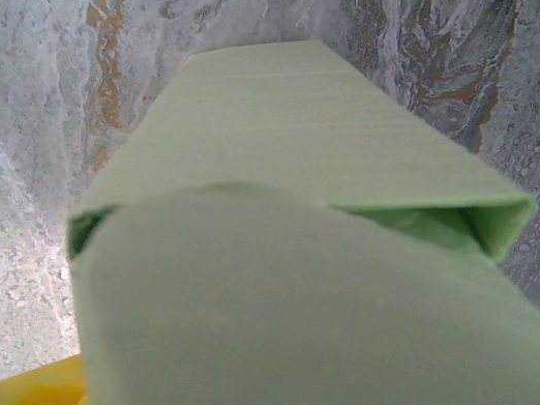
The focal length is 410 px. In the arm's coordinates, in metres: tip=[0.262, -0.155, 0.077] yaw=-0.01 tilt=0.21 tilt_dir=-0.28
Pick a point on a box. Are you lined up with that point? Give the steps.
Box: at (313, 162)
Going straight down, the gripper lands at: (205, 216)
Offset right in the image ≈ 0.009 m
Offset up in the image ≈ 0.051 m
Image right, in the arm's axes = (cos(yaw), sin(yaw)) = (cos(-0.01), sin(-0.01)) = (1.000, -0.010)
Image up, in the arm's axes = (-sin(yaw), cos(yaw)) = (0.010, 1.000)
Move = offset right × image right + offset up × image up = 0.009 × (1.000, -0.010) + 0.051 × (0.010, 1.000) = (0.010, 0.051) m
Goal = tip + move = (0.262, -0.155) + (0.010, 0.051) = (0.272, -0.104) m
Length of the move = √(0.010² + 0.051²) = 0.052 m
Lined up (within 0.02 m)? 0.052 ≥ 0.02, so no
